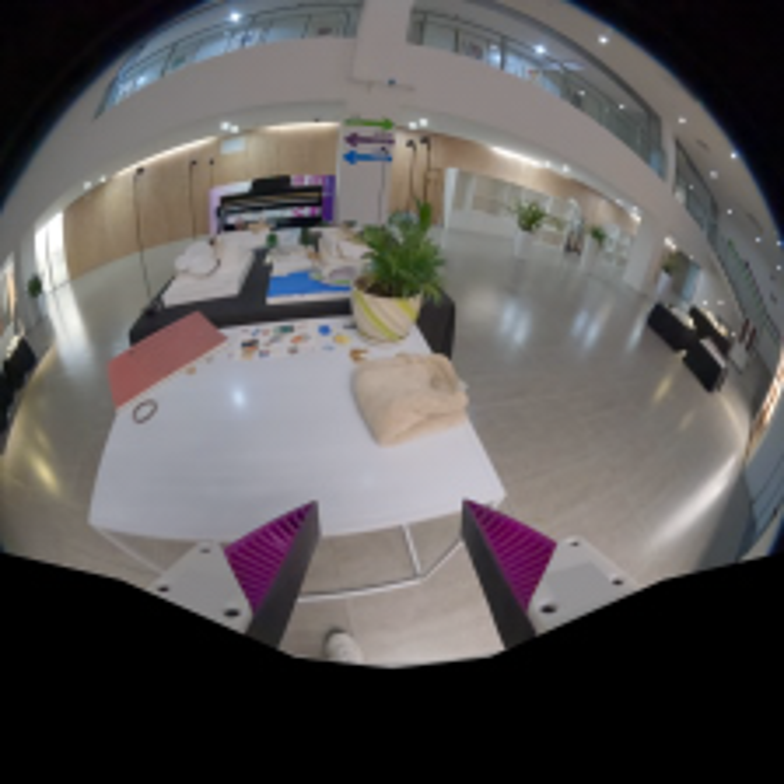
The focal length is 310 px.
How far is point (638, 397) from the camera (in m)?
2.158
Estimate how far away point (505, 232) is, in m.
5.612
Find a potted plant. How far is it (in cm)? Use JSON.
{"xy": [400, 274], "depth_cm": 61.5}
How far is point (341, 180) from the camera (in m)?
2.945
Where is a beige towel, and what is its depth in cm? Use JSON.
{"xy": [400, 397], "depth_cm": 56.3}
